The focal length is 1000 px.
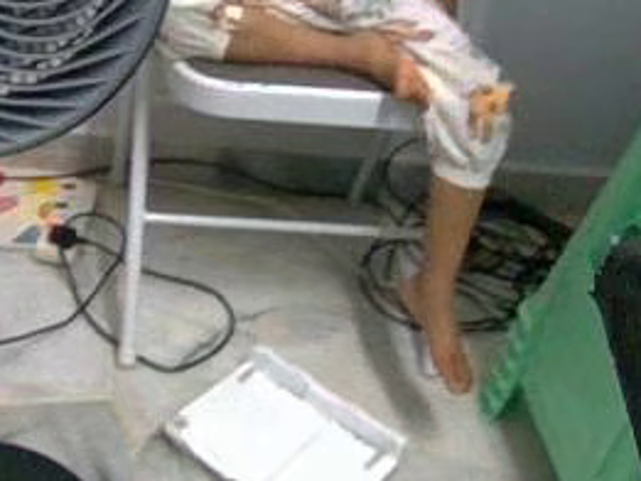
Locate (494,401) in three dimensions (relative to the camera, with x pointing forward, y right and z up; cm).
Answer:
(126.9, 21.2, -19.7)

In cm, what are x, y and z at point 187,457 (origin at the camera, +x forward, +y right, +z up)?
(112.3, -15.1, -24.6)

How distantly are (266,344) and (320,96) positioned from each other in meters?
0.366

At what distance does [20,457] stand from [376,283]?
0.585m

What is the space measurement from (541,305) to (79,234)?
0.623 metres

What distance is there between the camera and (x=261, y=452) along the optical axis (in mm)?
1131

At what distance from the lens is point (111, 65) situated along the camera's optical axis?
567 millimetres

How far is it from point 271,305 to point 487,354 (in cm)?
29.9

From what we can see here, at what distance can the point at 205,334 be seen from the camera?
1.282 meters

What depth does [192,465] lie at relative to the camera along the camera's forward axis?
1.119m

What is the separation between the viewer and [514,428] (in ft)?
4.210

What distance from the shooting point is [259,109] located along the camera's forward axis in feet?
3.554

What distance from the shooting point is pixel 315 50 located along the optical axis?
3.650 feet

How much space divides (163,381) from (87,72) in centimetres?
69.3

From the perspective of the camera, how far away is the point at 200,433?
1130 mm

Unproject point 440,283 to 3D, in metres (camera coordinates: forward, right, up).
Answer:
(1.174, 0.136, -0.048)

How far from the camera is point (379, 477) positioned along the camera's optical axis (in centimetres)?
114.5
